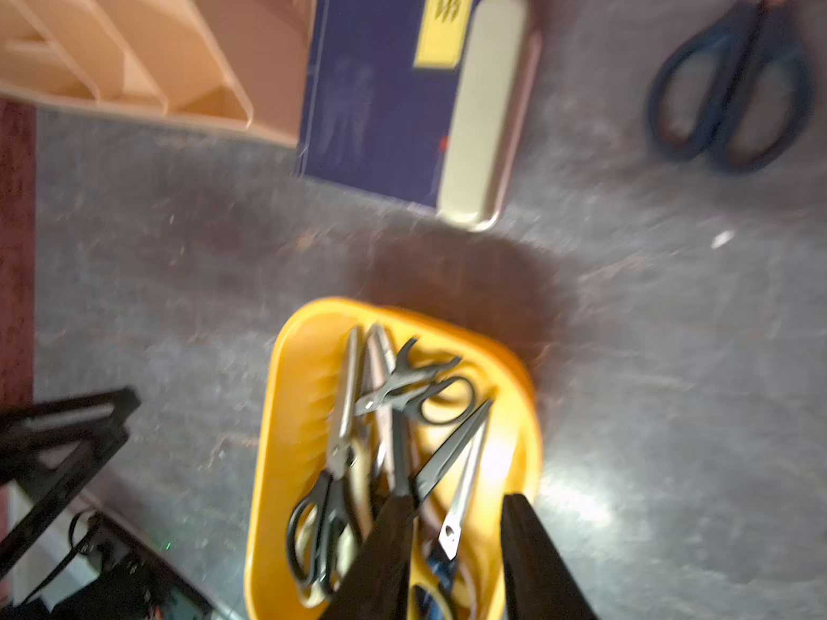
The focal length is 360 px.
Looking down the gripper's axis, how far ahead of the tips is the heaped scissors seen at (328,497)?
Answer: ~11.3 cm
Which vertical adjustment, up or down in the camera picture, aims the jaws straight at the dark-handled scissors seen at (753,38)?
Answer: Up
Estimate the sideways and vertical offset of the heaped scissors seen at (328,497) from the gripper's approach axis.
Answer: Left by 9.0 cm, down by 13.6 cm
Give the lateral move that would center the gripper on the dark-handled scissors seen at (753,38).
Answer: Right by 14.0 cm
